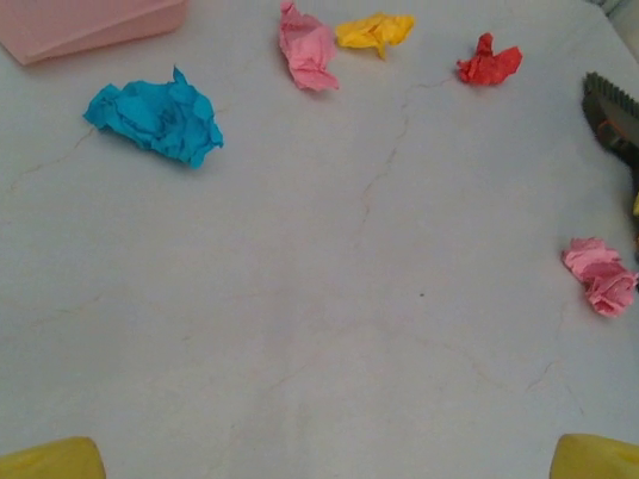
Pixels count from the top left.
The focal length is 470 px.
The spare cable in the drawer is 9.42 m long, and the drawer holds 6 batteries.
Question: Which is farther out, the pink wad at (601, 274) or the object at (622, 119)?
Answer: The object at (622, 119), I'd say.

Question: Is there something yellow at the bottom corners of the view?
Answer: Yes, in both corners

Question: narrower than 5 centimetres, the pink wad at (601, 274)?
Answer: yes

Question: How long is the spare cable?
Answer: 9.42 m

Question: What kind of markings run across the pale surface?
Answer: Thin, irregular crack-like veins

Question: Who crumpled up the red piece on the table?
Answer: Can't tell from the photo

